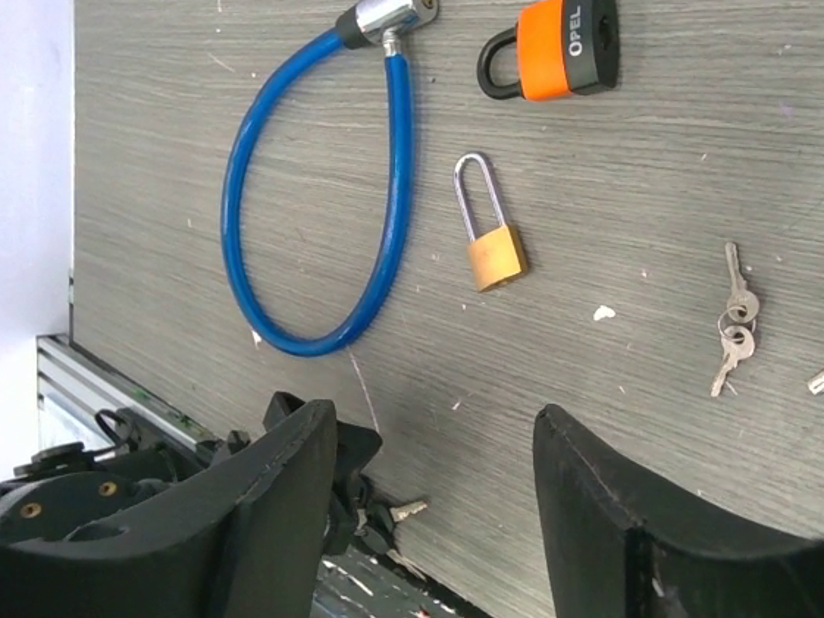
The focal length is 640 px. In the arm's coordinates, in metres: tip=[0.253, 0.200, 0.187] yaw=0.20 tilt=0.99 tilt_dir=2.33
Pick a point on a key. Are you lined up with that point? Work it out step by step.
Key: at (738, 338)
Going straight down, the gripper lands at: (678, 352)
Error right in the image: about 0.025 m
Error up in the image: about 0.008 m
Image right, in the arm's axes = (cos(yaw), sin(yaw)) = (cos(0.20), sin(0.20)) = (0.980, 0.199)
Image up, in the arm's axes = (-sin(yaw), cos(yaw)) = (-0.199, 0.980)
Move = error right * image right + error up * image up = 0.025 * (0.980, 0.199) + 0.008 * (-0.199, 0.980) = (0.023, 0.013) m
New position = tip + move = (0.253, 0.200) + (0.023, 0.013) = (0.276, 0.213) m
Length of the move = sqrt(0.023^2 + 0.013^2) = 0.026 m
Lined up (within 0.02 m)? 0.026 >= 0.02, so no
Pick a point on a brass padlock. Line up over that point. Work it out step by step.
Brass padlock: at (495, 253)
Going straight down, the gripper lands at: (678, 352)
Error right in the image: about -0.090 m
Error up in the image: about 0.047 m
Image right, in the arm's axes = (cos(yaw), sin(yaw)) = (cos(0.20), sin(0.20)) = (0.980, 0.199)
Image up, in the arm's axes = (-sin(yaw), cos(yaw)) = (-0.199, 0.980)
Move = error right * image right + error up * image up = -0.090 * (0.980, 0.199) + 0.047 * (-0.199, 0.980) = (-0.098, 0.028) m
New position = tip + move = (0.253, 0.200) + (-0.098, 0.028) = (0.155, 0.228) m
Length of the move = sqrt((-0.098)^2 + 0.028^2) = 0.102 m
Lined up already (within 0.02 m)? 0.102 >= 0.02, so no
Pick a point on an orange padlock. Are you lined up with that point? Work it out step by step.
Orange padlock: at (566, 33)
Going straight down, the gripper lands at: (678, 352)
Error right in the image: about -0.042 m
Error up in the image: about 0.140 m
Image right, in the arm's axes = (cos(yaw), sin(yaw)) = (cos(0.20), sin(0.20)) = (0.980, 0.199)
Image up, in the arm's axes = (-sin(yaw), cos(yaw)) = (-0.199, 0.980)
Move = error right * image right + error up * image up = -0.042 * (0.980, 0.199) + 0.140 * (-0.199, 0.980) = (-0.069, 0.129) m
New position = tip + move = (0.253, 0.200) + (-0.069, 0.129) = (0.184, 0.329) m
Length of the move = sqrt((-0.069)^2 + 0.129^2) = 0.146 m
Lined up (within 0.02 m)? 0.146 >= 0.02, so no
